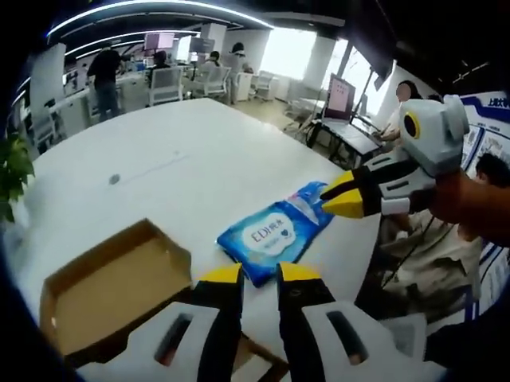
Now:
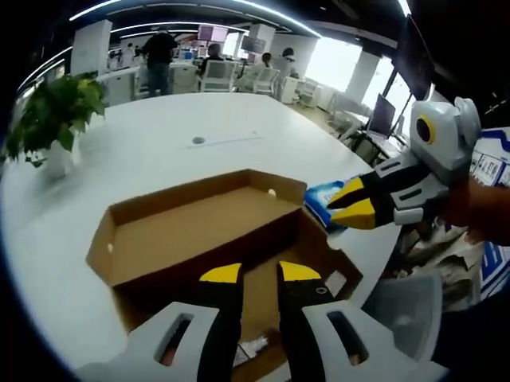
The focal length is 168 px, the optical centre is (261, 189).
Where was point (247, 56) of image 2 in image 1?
[196, 58]
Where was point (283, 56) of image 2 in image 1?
[232, 52]
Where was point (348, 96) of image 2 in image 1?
[306, 83]
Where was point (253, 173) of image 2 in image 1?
[153, 224]
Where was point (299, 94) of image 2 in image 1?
[255, 88]
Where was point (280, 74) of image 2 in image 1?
[232, 71]
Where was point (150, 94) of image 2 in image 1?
[101, 116]
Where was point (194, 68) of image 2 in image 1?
[143, 79]
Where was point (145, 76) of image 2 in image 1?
[94, 99]
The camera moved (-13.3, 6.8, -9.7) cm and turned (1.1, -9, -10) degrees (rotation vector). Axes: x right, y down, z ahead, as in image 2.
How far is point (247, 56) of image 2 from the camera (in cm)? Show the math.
Match in image 1: (196, 58)
Lens distortion: too large to triangulate
Estimated depth: about 278.3 cm
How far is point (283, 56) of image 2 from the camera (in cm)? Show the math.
Match in image 1: (232, 52)
Lens distortion: too large to triangulate
Estimated depth: about 259.0 cm
